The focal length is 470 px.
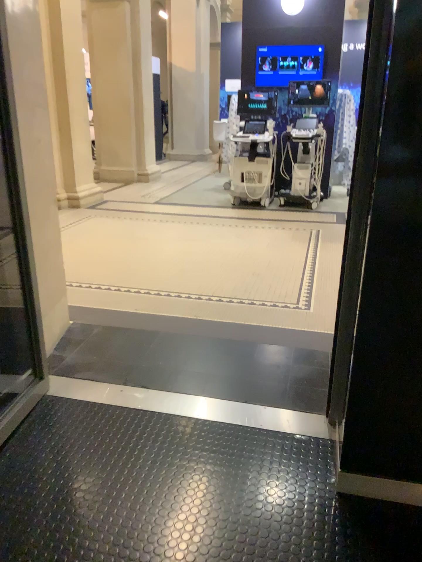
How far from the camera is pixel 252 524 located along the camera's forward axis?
1.58 metres

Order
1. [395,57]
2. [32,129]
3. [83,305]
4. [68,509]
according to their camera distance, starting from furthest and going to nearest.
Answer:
[83,305] → [32,129] → [68,509] → [395,57]

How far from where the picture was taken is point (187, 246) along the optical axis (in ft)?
15.5

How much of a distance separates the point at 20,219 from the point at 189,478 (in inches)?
51.5

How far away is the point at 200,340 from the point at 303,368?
0.65m

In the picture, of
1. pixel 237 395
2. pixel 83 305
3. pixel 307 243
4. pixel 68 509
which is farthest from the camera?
pixel 307 243

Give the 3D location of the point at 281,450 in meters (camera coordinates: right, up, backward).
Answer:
(0.29, -0.71, -1.91)

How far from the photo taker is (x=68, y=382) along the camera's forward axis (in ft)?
7.62

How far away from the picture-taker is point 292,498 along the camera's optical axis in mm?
1683

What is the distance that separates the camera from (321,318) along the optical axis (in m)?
3.09

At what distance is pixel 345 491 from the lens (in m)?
1.69

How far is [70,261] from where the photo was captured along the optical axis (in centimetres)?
426

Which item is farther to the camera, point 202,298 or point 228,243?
point 228,243

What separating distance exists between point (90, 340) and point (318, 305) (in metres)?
1.56

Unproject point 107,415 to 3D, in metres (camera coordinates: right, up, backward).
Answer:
(-0.46, -0.63, -2.11)

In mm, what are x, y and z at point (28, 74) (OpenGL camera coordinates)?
(-902, 996, -2338)

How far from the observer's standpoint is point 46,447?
1.92 metres

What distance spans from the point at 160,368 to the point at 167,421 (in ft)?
1.51

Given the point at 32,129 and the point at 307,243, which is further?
the point at 307,243

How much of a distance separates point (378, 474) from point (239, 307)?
1.72 m

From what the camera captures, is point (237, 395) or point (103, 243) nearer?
point (237, 395)

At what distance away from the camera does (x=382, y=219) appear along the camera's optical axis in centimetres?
136

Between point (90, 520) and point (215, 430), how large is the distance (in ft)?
2.03
